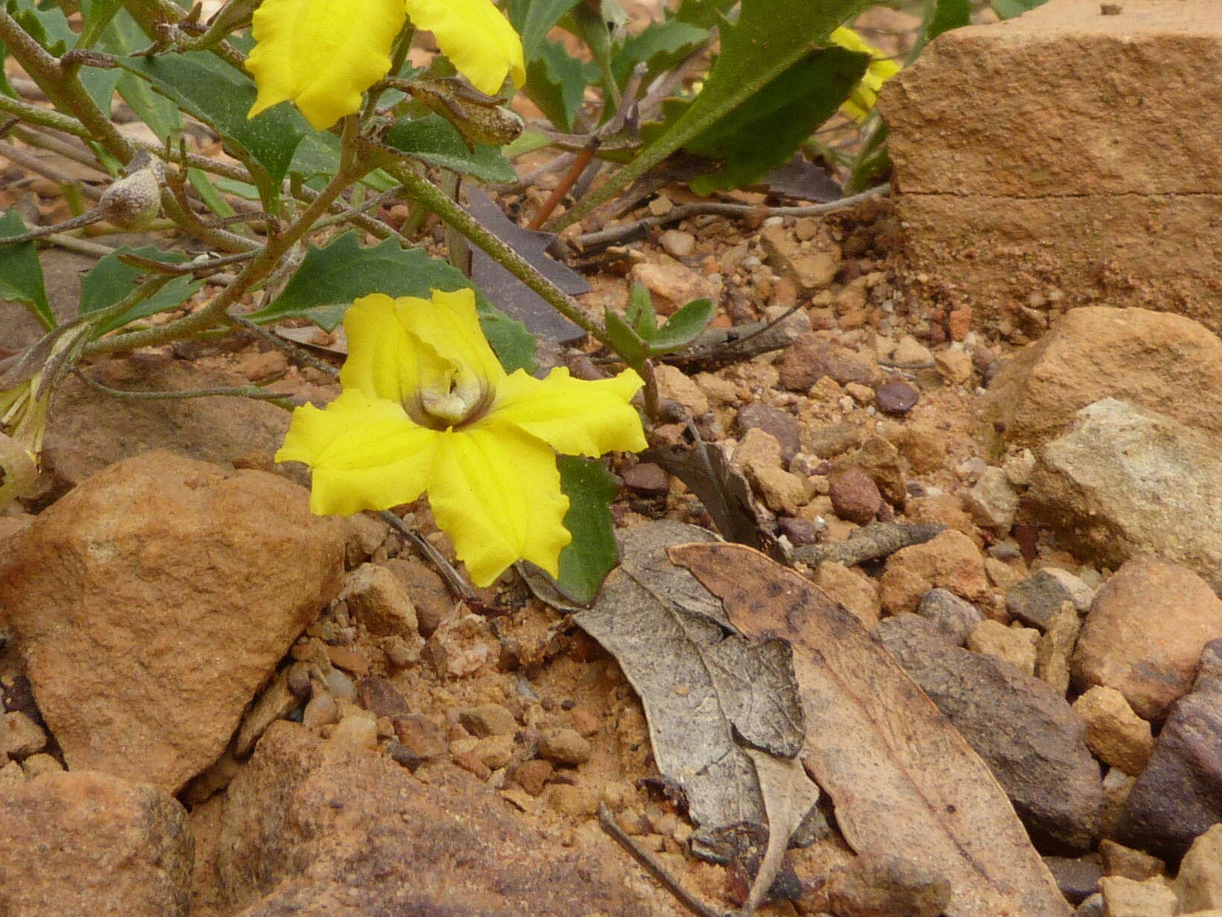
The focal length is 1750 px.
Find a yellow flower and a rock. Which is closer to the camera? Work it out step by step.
Yellow flower: pixel (456, 432), depth ≈ 13.6 cm
Rock: pixel (1196, 152), depth ≈ 19.5 cm
Comparison: 13.6 < 19.5
Closer: yellow flower
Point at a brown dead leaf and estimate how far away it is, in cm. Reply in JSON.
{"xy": [897, 761], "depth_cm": 14.1}
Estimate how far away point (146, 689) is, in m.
0.142
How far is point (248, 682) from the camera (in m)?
0.144
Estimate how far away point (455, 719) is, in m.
0.148
